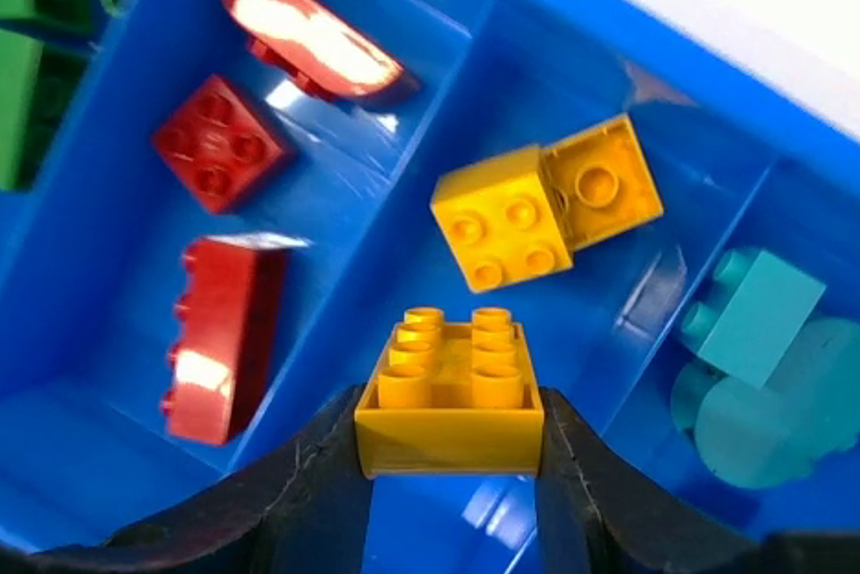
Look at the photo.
Would denying that the yellow brick @ [495, 208] is to the right of the red lego @ [221, 148] be a mistake? -> yes
Which way, leftward or rightward in the camera's view, must the red lego @ [221, 148] be slid to knock into the green brick @ [21, 80]? -> leftward
Sweeping your eyes across this photo in one direction, from which side, left or right, should you start so that the green brick @ [21, 80] is seen before the yellow brick @ [495, 208]? -> left
